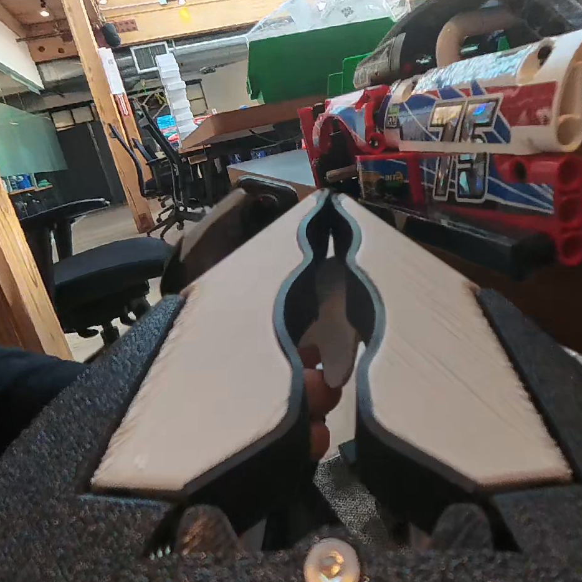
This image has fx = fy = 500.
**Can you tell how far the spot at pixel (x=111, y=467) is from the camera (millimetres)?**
70 millimetres

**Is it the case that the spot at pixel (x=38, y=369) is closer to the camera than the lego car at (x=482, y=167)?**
no

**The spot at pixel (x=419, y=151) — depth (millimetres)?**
153 millimetres

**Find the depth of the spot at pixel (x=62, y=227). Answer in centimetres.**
168.4 centimetres

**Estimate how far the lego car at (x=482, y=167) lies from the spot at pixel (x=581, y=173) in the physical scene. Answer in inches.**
1.1 inches

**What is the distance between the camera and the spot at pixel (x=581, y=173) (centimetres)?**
9.8 centimetres

